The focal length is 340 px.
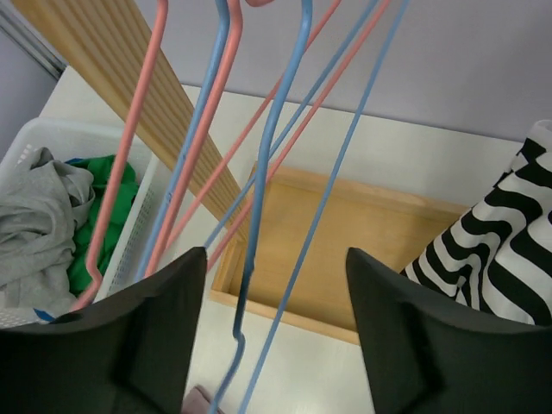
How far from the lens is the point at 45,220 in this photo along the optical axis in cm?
46.4

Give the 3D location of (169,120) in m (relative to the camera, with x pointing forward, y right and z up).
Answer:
(0.232, -0.076, 0.062)

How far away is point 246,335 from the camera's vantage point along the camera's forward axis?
1.734ft

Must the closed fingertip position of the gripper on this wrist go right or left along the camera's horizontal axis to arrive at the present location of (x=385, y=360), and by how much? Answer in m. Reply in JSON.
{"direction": "right", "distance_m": 0.034}

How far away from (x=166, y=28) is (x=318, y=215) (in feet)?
1.337

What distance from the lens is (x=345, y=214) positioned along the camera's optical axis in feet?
1.869

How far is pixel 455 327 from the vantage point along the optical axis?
63 mm

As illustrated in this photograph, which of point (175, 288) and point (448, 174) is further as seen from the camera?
point (448, 174)

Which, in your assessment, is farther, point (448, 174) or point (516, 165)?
point (448, 174)

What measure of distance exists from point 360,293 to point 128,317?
0.087 meters

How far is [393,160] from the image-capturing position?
1.969 ft

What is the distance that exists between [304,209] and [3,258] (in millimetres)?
443

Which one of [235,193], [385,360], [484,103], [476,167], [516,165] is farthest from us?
[476,167]

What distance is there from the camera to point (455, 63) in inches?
18.53

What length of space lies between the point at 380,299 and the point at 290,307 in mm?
442

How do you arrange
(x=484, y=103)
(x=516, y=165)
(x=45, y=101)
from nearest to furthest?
(x=516, y=165) → (x=484, y=103) → (x=45, y=101)

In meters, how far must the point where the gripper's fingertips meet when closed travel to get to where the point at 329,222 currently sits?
0.427

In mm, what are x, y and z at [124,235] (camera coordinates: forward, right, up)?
(493, -227, -36)

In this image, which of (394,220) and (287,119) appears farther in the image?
(287,119)

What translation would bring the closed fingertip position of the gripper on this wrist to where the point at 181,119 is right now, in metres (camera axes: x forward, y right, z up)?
(0.098, -0.070, 0.086)

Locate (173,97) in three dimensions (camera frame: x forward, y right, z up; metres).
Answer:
(0.230, -0.072, 0.078)

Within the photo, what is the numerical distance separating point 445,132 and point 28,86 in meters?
0.860

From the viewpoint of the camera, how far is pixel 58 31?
140 millimetres

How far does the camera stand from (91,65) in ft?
0.523

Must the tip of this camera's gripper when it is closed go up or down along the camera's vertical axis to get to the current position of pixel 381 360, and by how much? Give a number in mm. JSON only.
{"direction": "down", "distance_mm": 28}

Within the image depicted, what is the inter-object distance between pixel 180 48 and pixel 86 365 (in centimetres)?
64.1

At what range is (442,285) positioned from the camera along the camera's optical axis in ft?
1.302
